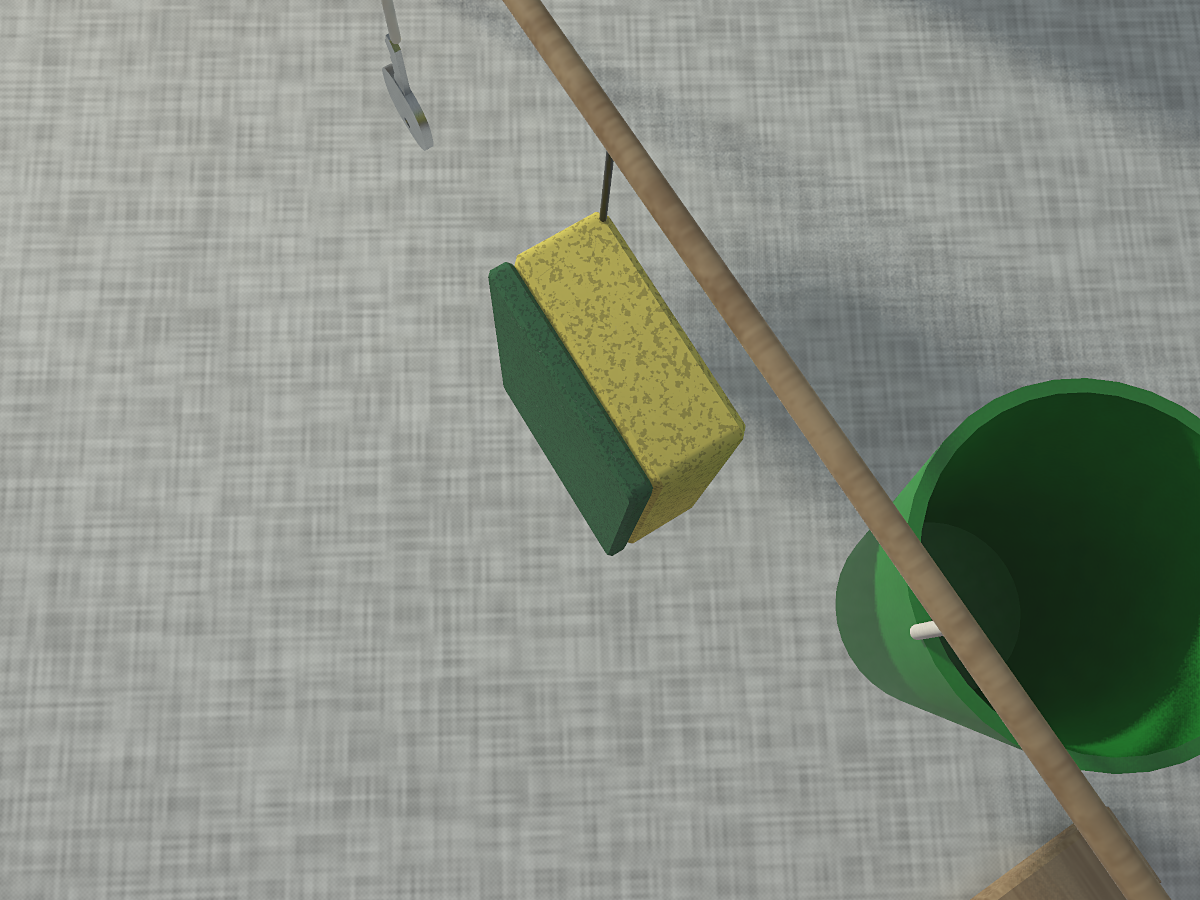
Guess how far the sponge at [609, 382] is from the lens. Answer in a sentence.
The depth of the sponge at [609, 382] is 24.3 cm.
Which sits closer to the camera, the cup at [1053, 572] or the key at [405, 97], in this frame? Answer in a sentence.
In the depth comparison of the cup at [1053, 572] and the key at [405, 97], the closer one is the cup.
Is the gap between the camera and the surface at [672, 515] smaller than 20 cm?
no
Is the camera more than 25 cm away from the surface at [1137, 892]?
no
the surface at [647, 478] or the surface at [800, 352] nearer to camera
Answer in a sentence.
From the camera's viewpoint, the closer of the surface at [647, 478] and the surface at [800, 352] is the surface at [647, 478].
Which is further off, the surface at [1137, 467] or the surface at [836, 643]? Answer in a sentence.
In this photo, of the surface at [1137, 467] and the surface at [836, 643], the more distant one is the surface at [836, 643].
